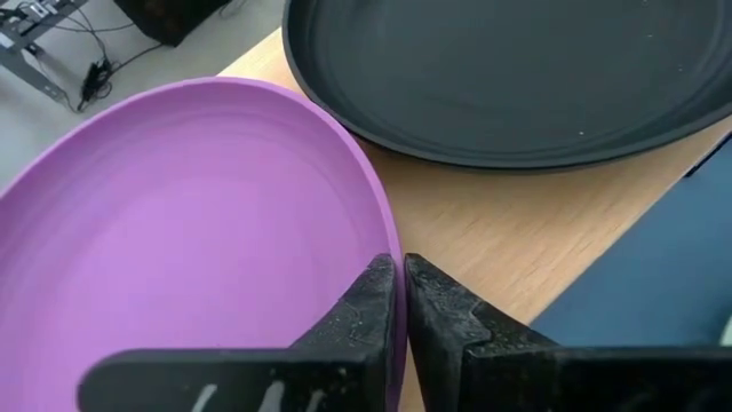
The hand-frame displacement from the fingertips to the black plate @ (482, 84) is 3.6 centimeters to the right, 5.2 centimeters up and 6.4 centimeters forward.
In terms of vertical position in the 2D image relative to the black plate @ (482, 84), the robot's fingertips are further down.
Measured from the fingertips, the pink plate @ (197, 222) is 9.8 centimeters away.
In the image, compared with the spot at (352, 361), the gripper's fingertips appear higher.
